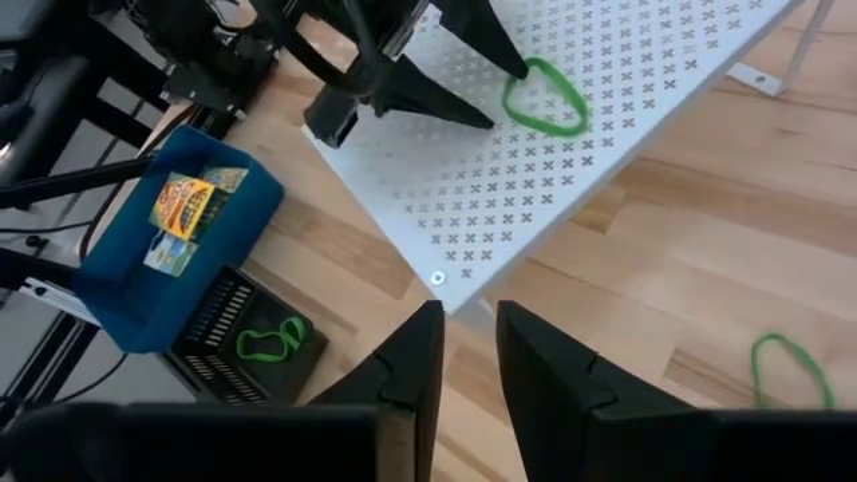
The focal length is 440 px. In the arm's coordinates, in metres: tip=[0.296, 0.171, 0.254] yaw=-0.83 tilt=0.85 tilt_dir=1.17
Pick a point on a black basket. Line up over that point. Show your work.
Black basket: pixel (228, 379)
Spot straight below the gripper: (591, 389)
Error right in the picture ≈ -0.358 m
Error up in the picture ≈ 0.018 m
Picture right, in the arm's axes = (cos(yaw), sin(yaw)) = (cos(-0.83), sin(-0.83)) = (0.675, -0.738)
Picture up, in the arm's axes = (-sin(yaw), cos(yaw)) = (0.738, 0.675)
Move = error right * picture right + error up * picture up = -0.358 * (0.675, -0.738) + 0.018 * (0.738, 0.675) = (-0.228, 0.276) m
Goal = tip + move = (0.296, 0.171) + (-0.228, 0.276) = (0.068, 0.447) m
Distance to move = sqrt((-0.228)^2 + 0.276^2) = 0.358 m
Lined up before moving (within 0.02 m)? 0.358 >= 0.02, so no
